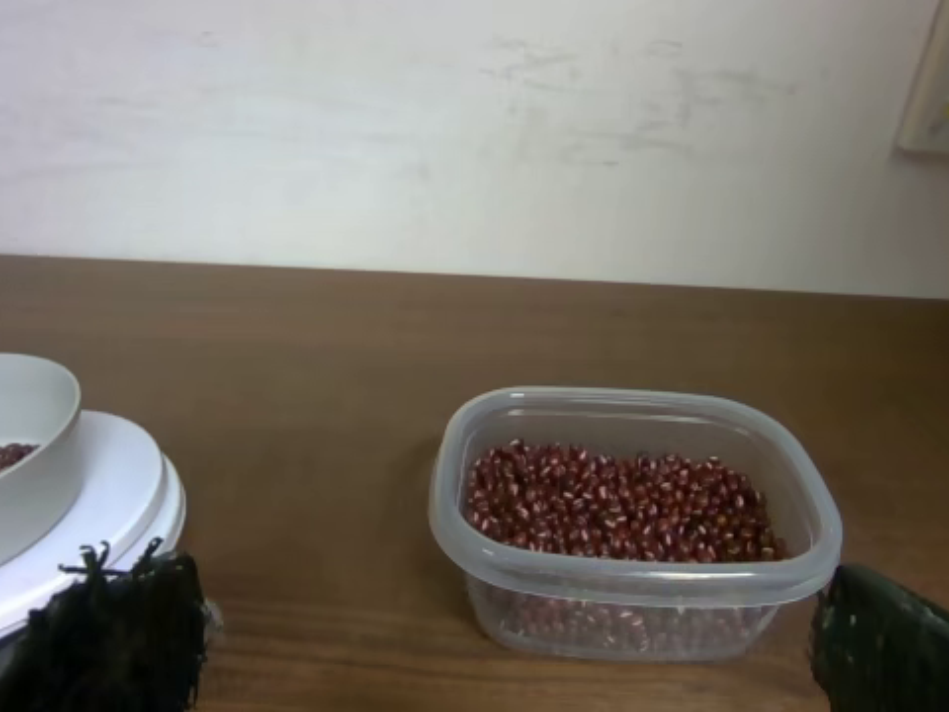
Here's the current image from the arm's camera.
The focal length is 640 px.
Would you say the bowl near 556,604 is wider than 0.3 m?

no

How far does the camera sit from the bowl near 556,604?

0.241 m

